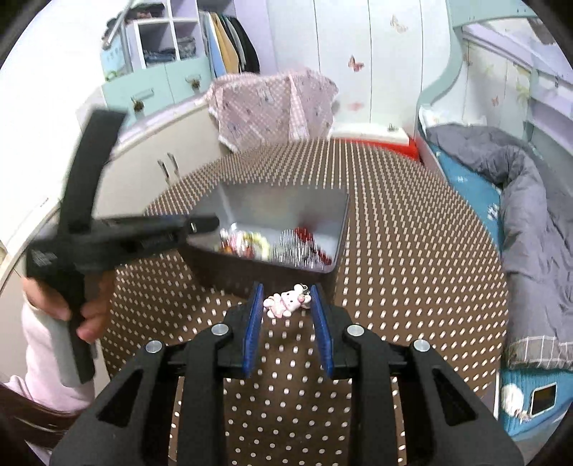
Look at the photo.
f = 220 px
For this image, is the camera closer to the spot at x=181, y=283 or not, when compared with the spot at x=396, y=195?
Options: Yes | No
Yes
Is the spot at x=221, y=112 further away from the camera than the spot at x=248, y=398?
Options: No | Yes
Yes
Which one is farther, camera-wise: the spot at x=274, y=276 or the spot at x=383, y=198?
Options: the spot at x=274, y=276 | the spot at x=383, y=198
the spot at x=383, y=198
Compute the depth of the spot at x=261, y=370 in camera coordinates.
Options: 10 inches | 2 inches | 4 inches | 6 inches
6 inches
